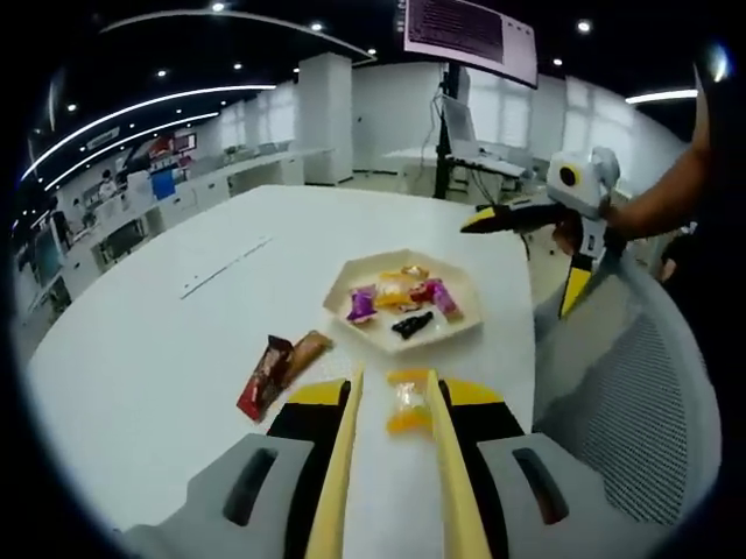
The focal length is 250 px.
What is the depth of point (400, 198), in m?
0.817
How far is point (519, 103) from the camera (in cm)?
302.6
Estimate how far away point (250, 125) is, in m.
4.395
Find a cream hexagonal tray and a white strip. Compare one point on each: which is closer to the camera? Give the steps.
Cream hexagonal tray: at (358, 273), depth ≈ 40.2 cm
White strip: at (208, 115), depth ≈ 418.0 cm
Comparison: 40.2 < 418.0
Answer: cream hexagonal tray
